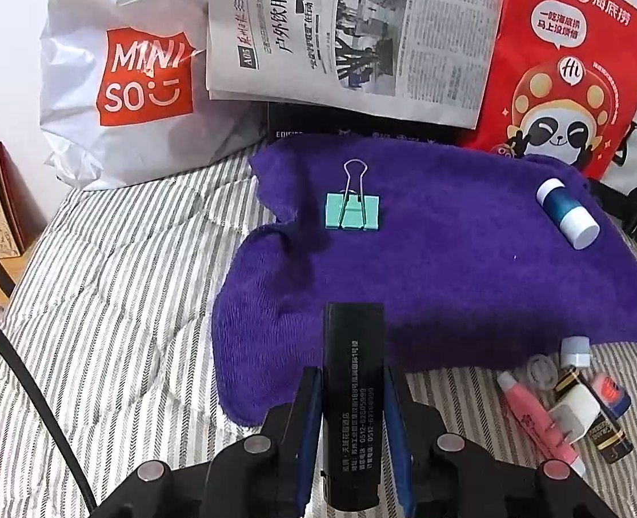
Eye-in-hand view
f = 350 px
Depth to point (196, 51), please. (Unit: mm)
~216mm.

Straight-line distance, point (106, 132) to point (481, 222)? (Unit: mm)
~346mm.

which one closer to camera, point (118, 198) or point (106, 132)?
Point (106, 132).

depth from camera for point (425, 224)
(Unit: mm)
~285mm.

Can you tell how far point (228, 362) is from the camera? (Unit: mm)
~173mm.

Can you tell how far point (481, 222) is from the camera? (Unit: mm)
~294mm.

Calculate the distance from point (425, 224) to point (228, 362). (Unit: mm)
~196mm.

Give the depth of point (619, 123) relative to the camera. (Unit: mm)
~294mm.

